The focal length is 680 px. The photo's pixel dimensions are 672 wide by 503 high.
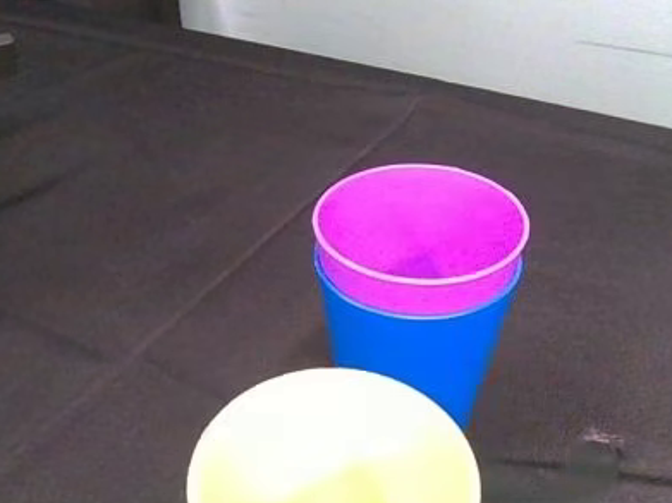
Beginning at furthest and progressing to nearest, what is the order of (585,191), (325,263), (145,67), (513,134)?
(145,67), (513,134), (585,191), (325,263)

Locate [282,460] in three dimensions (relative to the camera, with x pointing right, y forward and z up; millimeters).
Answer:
(-14, 171, -54)

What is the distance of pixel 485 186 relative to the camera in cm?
22.2

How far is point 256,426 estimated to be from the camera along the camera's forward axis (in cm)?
16.5

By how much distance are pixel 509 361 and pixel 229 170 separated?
219mm

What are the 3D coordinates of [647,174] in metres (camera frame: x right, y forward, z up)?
(0.181, 0.413, 0.044)

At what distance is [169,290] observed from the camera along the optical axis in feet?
1.08

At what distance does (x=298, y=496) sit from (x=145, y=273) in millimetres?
195

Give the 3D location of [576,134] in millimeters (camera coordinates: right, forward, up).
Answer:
(154, 454, 74)

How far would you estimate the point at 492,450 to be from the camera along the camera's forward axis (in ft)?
0.83

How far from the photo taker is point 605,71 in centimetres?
72.9

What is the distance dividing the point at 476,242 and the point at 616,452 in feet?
0.32

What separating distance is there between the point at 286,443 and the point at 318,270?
2.32 inches

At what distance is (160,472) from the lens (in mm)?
243

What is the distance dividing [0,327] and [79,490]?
0.360 ft

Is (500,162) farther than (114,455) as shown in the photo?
Yes

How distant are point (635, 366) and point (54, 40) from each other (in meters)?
0.57

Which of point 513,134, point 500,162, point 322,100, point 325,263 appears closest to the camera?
point 325,263

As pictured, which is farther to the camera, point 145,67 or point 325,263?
point 145,67

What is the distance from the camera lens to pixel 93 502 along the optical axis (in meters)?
0.23

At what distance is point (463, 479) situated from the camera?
152 mm

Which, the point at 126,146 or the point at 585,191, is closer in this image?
the point at 585,191

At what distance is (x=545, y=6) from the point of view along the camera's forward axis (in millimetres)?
730
